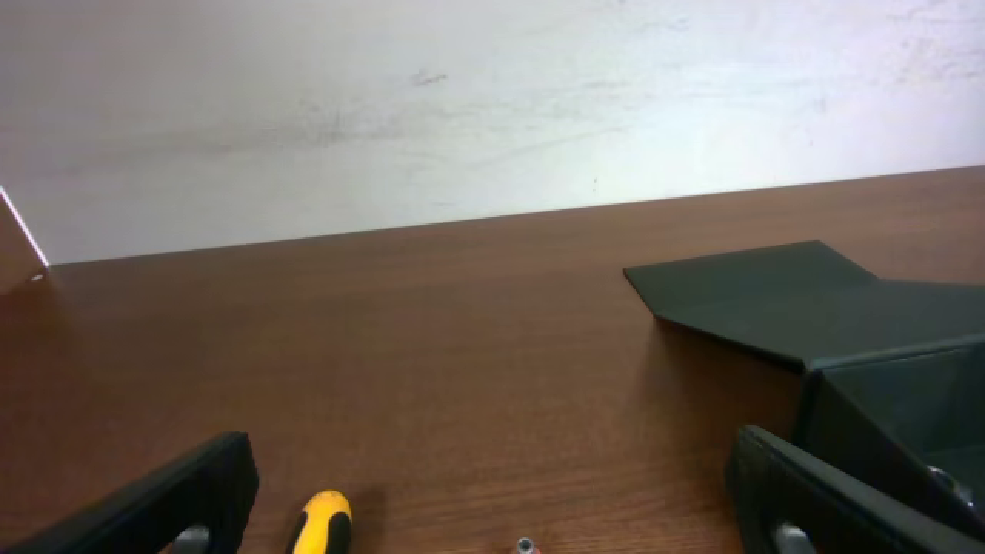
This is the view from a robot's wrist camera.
The horizontal and vertical correction to target the yellow-handled screwdriver is 8.5 centimeters to the left and 14.0 centimeters down.
To be level with the yellow-handled screwdriver, the gripper must still advance 9.0 centimeters.
